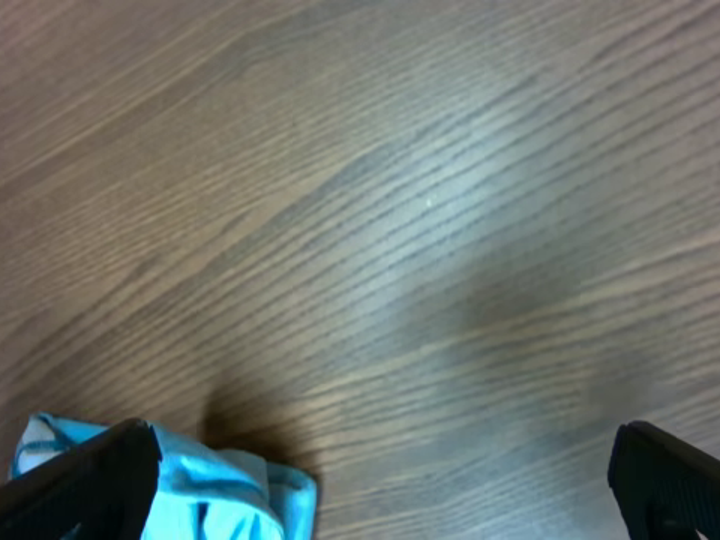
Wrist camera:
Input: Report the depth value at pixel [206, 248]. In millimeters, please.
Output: approximately 317 millimetres
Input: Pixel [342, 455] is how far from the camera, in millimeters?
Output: approximately 302 millimetres
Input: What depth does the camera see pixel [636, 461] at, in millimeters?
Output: approximately 84 millimetres
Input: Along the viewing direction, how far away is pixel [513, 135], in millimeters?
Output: approximately 269 millimetres
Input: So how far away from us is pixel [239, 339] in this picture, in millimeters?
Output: approximately 315 millimetres
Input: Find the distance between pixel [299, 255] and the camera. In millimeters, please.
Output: approximately 303 millimetres
